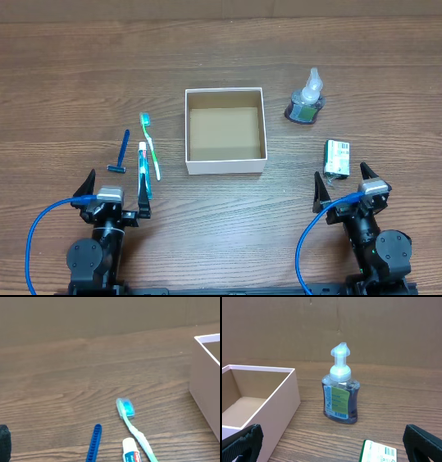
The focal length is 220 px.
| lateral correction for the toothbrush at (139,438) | right |
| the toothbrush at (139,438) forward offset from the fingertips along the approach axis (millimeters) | 139 |
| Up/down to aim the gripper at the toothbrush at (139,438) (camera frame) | down |
